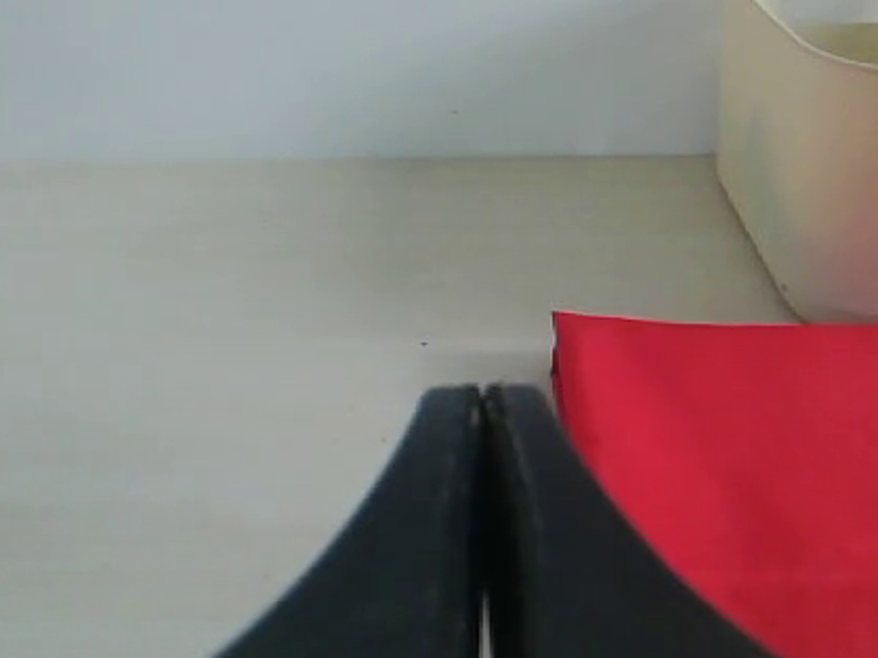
- depth of the cloth at (837, 484): 40 cm
- gripper-frame in-plane fingertip move to the cloth at (837, 484): 14 cm to the right, 18 cm down
